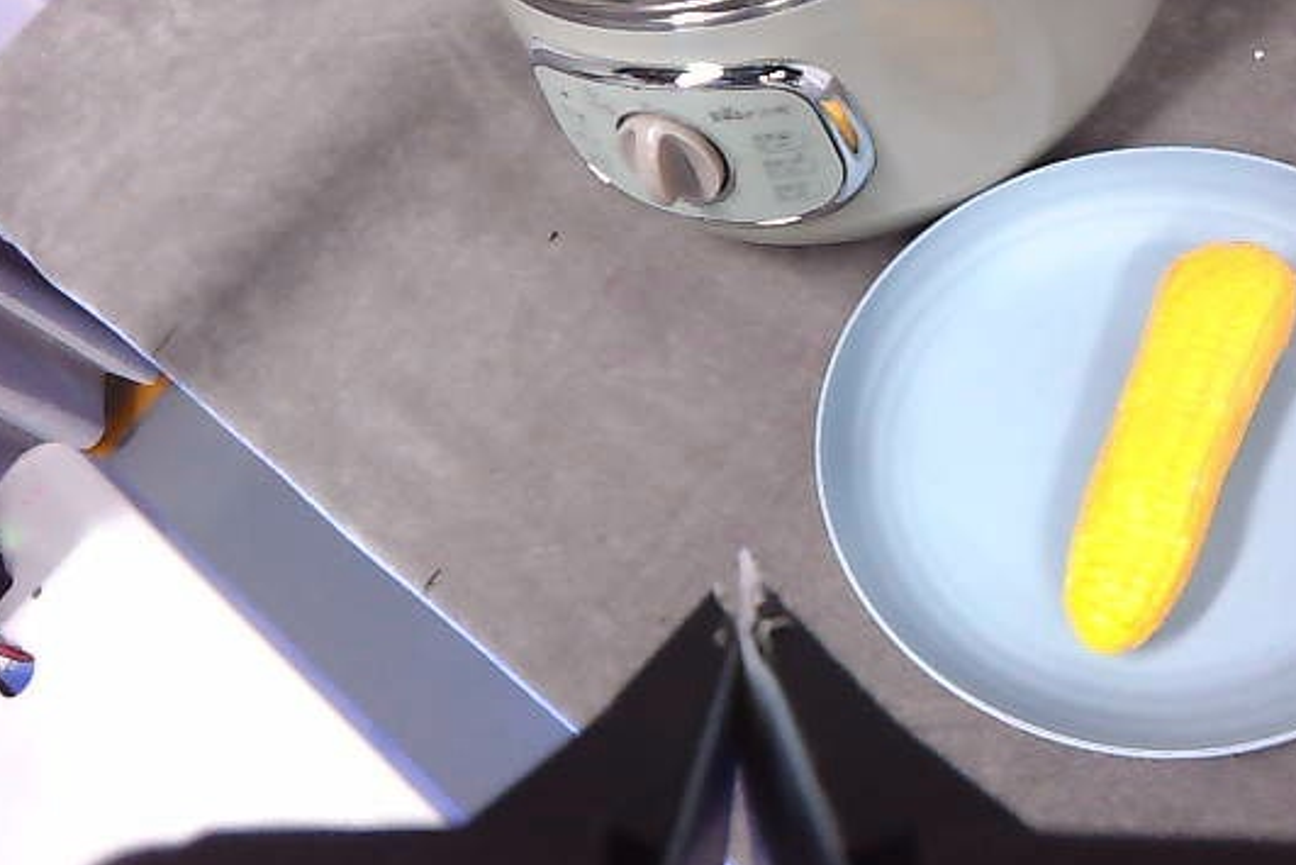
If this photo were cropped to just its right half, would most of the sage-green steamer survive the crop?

Yes

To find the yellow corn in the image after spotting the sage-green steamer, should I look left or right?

Right

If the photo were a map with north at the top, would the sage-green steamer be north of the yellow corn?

Yes

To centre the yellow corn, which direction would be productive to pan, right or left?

Right

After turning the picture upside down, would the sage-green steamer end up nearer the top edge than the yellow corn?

No

